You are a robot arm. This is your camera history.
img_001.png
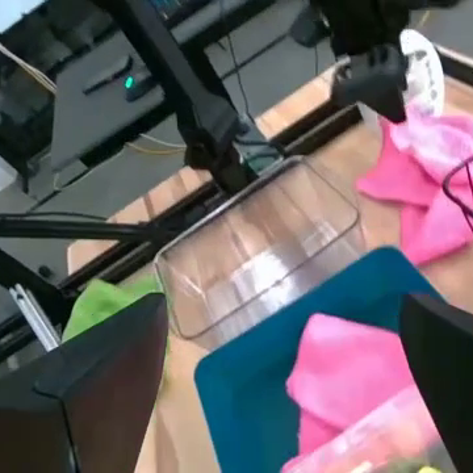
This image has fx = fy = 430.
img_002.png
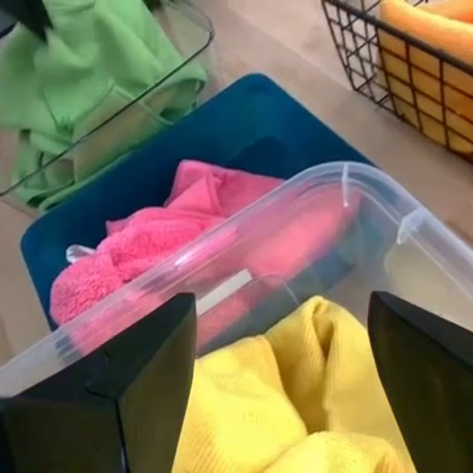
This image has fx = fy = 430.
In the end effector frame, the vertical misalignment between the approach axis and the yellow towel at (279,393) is 10.2 cm down.
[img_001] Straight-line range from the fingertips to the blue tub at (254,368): 40.9 cm.
